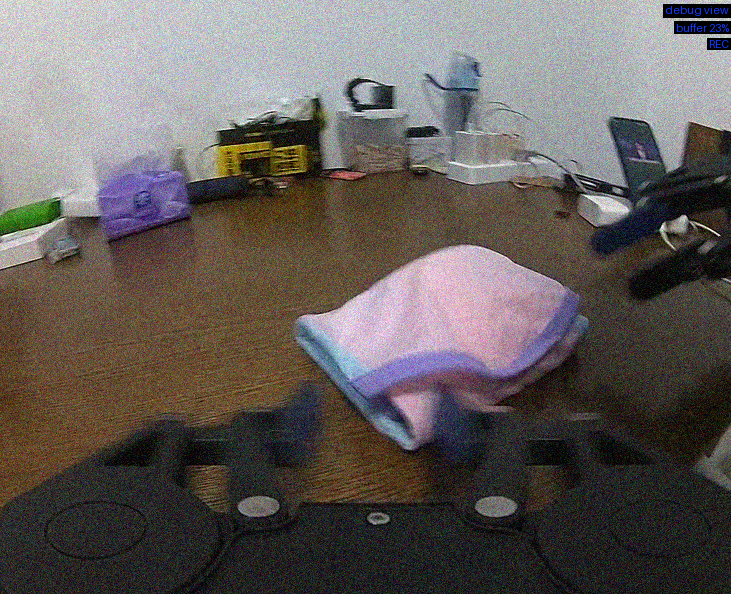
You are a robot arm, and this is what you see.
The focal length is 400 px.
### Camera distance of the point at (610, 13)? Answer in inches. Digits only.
29.9

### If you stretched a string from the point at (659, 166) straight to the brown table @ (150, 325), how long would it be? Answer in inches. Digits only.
23.7

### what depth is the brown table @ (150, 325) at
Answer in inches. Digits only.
11.5

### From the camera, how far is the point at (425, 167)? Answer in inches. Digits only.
29.0

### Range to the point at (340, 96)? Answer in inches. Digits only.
28.5

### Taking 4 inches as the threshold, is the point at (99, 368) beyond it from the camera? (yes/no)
Yes

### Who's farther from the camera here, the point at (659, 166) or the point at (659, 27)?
point at (659, 27)

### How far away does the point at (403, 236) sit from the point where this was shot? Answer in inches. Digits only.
17.1

